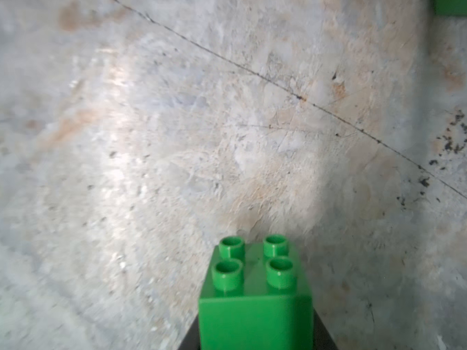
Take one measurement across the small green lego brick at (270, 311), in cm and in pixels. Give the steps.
Actual size ~ 3.3 cm
Edges: (198, 311), (313, 311)
Size in pixels = 313 - 198 = 115 px
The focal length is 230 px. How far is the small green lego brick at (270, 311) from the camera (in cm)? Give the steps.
Distance = focal length * actual size / size in pixels = 230 * 3.3 / 115 = 6.6 cm
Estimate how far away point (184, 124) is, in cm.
10.6
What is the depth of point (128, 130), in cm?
10.4
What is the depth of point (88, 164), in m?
0.103
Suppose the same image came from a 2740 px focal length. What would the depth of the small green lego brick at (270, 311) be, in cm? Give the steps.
Distance = focal length * actual size / size in pixels = 2740 * 3.3 / 115 = 78.6 cm
